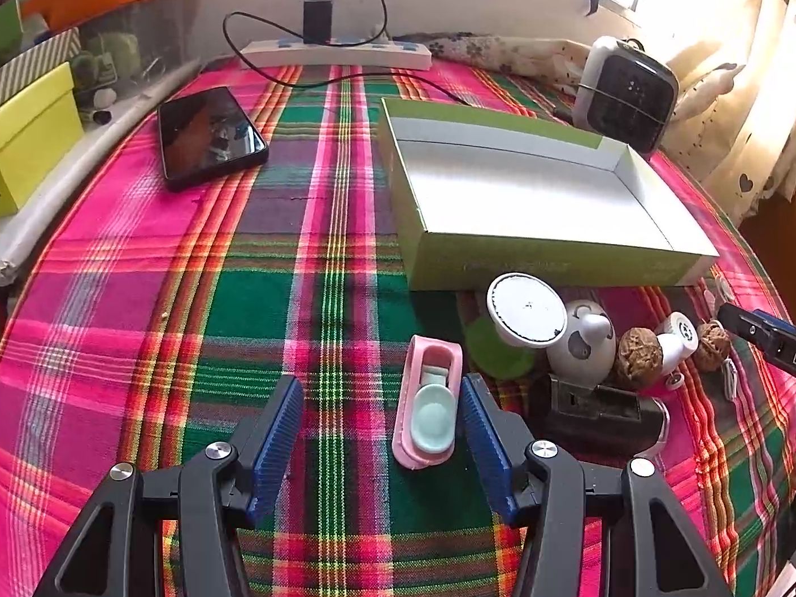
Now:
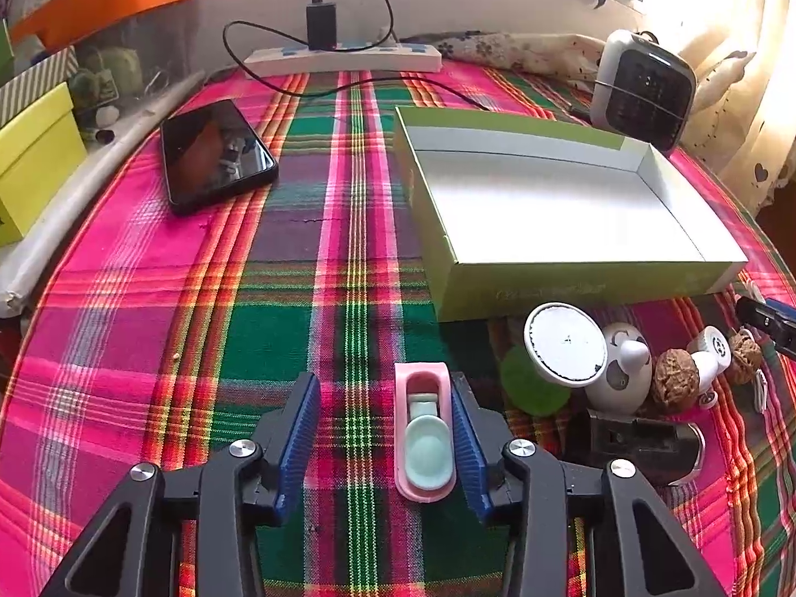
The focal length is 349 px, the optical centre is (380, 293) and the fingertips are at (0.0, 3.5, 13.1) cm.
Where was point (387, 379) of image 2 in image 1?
[360, 339]
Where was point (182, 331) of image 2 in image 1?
[171, 293]
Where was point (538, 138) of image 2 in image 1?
[518, 134]
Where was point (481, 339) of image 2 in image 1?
[449, 308]
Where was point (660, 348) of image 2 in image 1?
[624, 326]
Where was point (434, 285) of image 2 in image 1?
[406, 257]
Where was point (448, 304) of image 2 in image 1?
[418, 272]
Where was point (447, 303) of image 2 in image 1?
[417, 271]
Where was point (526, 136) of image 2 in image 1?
[507, 132]
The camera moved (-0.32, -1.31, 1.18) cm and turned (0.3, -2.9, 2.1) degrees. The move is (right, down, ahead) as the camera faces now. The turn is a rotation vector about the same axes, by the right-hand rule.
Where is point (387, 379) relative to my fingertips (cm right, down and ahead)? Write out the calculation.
Match in image 1: (360, 339)
Lens distortion: small
With the camera's turn undone = (360, 339) rotated by (-0.3, 2.9, -2.1) degrees = (379, 341)
Shift in y = 341 - 379 = -38 px
Pixels from centre = 341 - 293 = 48 px
Depth = (focal length * move down - pixels from centre * move ahead) / shift = (349 * (-1.31) - 48 * 1.18) / (-38) = (-457.19 - 56.64) / (-38) = -513.83 / (-38) = 13.5 cm
Right of the camera = (x - centre x) * depth / focal length = (387 - 380) * 13.5 / 349 = 0.3 cm
Down from the camera = (y - centre y) * depth / focal length = (379 - 293) * 13.5 / 349 = 3.3 cm
Offset = (right, down, depth) - fingertips = (0.3, 3.3, 13.5) - (0.0, 3.5, 13.1) = (0.3, -0.2, 0.4) cm
Between the fingers? yes
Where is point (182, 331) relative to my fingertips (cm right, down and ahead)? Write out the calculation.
Match in image 1: (171, 293)
Lens distortion: too large to triangulate
Depth by eye ≈ 13.9 cm
Right of the camera ≈ -8.9 cm
Down from the camera ≈ 1.7 cm
Offset = (right, down, depth) - fingertips = (-8.9, 1.7, 13.9) - (0.0, 3.5, 13.1) = (-8.9, -1.8, 0.8) cm
Between the fingers? no
